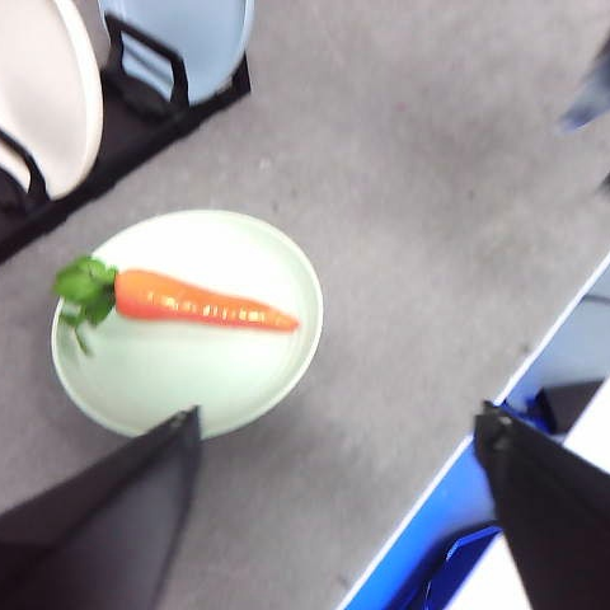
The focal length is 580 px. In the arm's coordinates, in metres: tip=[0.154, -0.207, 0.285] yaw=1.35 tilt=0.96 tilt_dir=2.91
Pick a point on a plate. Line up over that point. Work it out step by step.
Plate: at (179, 374)
Where the gripper would land: (335, 599)
Offset right in the picture ≈ -0.118 m
Offset up in the picture ≈ 0.151 m
Picture right, in the arm's axes = (cos(yaw), sin(yaw)) = (cos(1.35), sin(1.35)) = (0.219, 0.976)
Picture up, in the arm's axes = (-sin(yaw), cos(yaw)) = (-0.976, 0.219)
Move = offset right · picture right + offset up · picture up = -0.118 · (0.219, 0.976) + 0.151 · (-0.976, 0.219) = (-0.173, -0.082) m
New position = tip + move = (0.154, -0.207) + (-0.173, -0.082) = (-0.019, -0.289) m
Distance to move = √((-0.173)² + (-0.082)²) = 0.191 m
Lined up before moving (within 0.02 m)? 0.191 ≥ 0.02, so no
